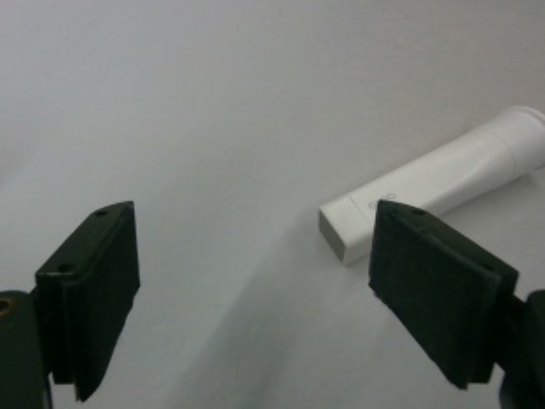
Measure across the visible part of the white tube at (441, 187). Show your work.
Physical span ≈ 2.3 cm
Edges: (425, 154), (452, 208)
Span in pixels = √((452 - 425)² + (208 - 154)²) = 60 px
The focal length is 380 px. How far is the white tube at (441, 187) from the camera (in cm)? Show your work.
Distance = focal length · physical span / span in pixels = 380 · 2.3 / 60 = 14.6 cm
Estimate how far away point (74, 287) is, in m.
0.07
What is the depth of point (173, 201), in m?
0.18
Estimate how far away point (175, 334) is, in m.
0.15
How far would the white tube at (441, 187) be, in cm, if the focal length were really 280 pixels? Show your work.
Distance = focal length · physical span / span in pixels = 280 · 2.3 / 60 = 10.7 cm
